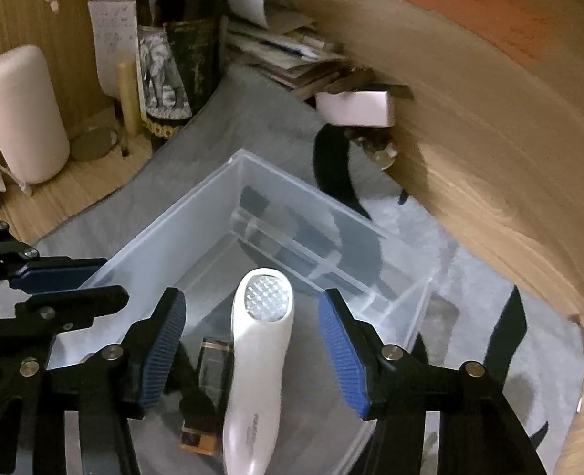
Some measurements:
The white box near (353, 108) lies at roughly 257 millimeters from the camera.
Looking through the camera, the cream cylinder near (19, 113) is about 171 millimeters away.
The estimated depth of the elephant label near (177, 41) from the camera is 175 millimeters.
Going straight from the white box near (353, 108) to point (203, 406) covers 273 millimeters.
The camera's distance to point (245, 382) comes out to 160 millimeters.
The segment joining the cream cylinder near (19, 113) and point (489, 154) has a length of 492 millimeters.
A string stretched from point (215, 461) to the elephant label near (177, 41) would measure 299 millimeters.
